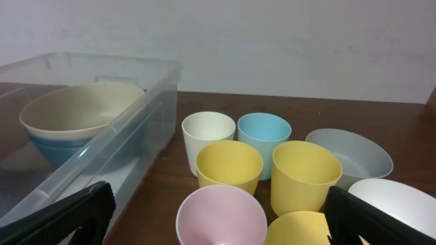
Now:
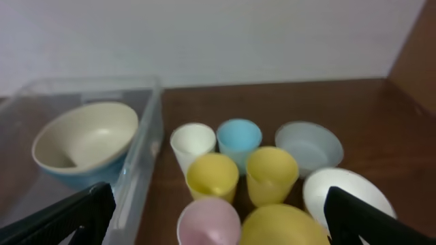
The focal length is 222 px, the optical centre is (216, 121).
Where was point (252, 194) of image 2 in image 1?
[276, 199]
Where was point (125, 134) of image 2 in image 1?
hidden
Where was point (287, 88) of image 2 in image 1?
[314, 103]
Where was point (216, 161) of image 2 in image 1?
[236, 147]
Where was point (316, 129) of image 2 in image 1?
[354, 137]
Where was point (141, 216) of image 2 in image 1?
[132, 210]
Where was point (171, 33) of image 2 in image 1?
[196, 30]
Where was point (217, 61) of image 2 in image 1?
[241, 66]
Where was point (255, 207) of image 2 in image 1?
[280, 215]
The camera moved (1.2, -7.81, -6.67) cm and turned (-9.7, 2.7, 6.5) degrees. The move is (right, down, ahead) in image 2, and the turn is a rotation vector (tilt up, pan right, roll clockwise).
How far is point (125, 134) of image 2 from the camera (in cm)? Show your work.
In image 1: hidden, so can't triangulate
Depth by eye: about 44.2 cm
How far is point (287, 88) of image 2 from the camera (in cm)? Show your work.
In image 1: (314, 103)
Lens distortion: small
With the camera's turn undone = (314, 103) rotated by (9.7, -2.7, -6.5) degrees = (300, 54)
Parallax in y = 54 - 88 = -34 px
Pixels from centre = 54 - 121 = -67 px
Depth = (focal length * move down - pixels from centre * move ahead) / parallax = (222 * (-7.81) - (-67) * (-6.67)) / (-34) = (-1733.82 - 446.89) / (-34) = -2180.71 / (-34) = 64.1 cm
